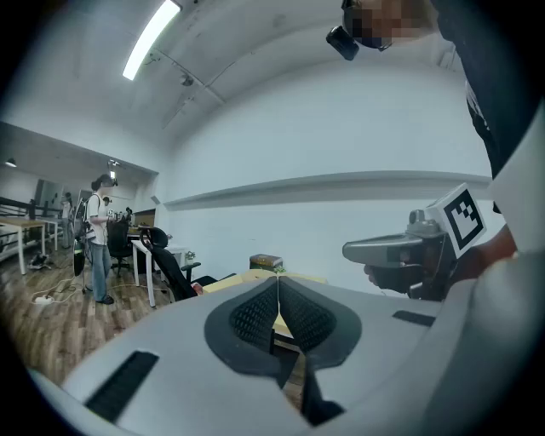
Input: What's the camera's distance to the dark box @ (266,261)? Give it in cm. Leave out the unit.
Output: 95
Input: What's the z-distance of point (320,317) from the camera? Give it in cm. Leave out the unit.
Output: 6
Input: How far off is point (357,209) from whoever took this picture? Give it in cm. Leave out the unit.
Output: 87
